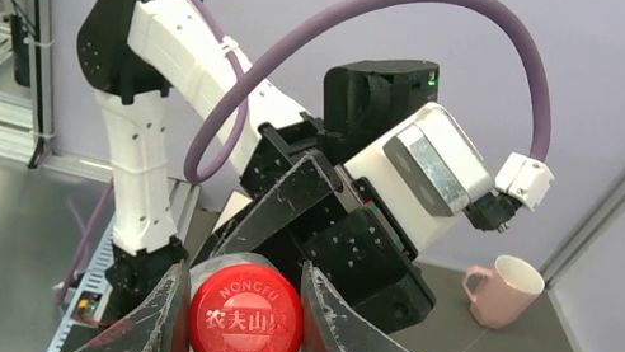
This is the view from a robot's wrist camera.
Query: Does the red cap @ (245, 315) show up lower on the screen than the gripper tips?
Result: Yes.
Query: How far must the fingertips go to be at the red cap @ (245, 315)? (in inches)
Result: 1.0 in.
